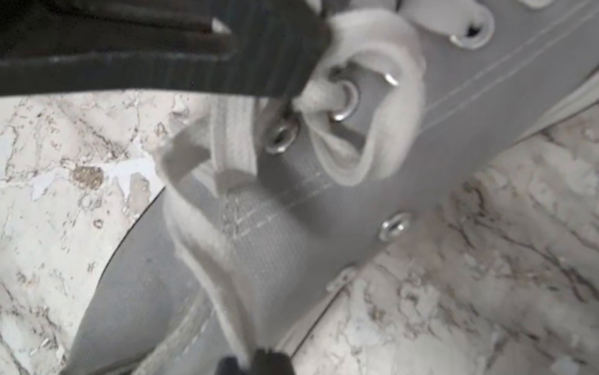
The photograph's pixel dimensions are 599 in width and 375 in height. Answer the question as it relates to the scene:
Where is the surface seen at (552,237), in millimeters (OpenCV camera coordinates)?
(68, 11, 149)

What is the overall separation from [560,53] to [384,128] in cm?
5.6

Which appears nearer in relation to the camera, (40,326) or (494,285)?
(494,285)

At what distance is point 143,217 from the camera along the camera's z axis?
161mm

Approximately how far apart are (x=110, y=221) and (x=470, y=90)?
0.150m

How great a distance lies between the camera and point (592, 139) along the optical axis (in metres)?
0.147

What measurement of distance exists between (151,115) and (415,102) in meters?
0.143

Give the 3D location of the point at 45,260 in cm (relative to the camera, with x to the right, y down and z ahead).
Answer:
(-11.2, 2.9, 21.3)

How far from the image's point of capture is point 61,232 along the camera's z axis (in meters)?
0.211

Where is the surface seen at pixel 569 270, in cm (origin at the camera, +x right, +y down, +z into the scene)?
(7.1, 1.9, 14.8)

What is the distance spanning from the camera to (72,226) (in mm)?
209

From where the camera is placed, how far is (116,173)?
0.203 m

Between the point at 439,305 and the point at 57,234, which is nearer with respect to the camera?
the point at 439,305

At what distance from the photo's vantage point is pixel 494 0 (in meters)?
0.111

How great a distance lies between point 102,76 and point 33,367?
0.177 m

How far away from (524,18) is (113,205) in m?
0.161

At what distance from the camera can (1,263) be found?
221mm

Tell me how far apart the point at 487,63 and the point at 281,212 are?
54 mm

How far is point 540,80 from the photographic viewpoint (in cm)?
11.5

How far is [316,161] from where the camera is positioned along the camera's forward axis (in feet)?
0.369
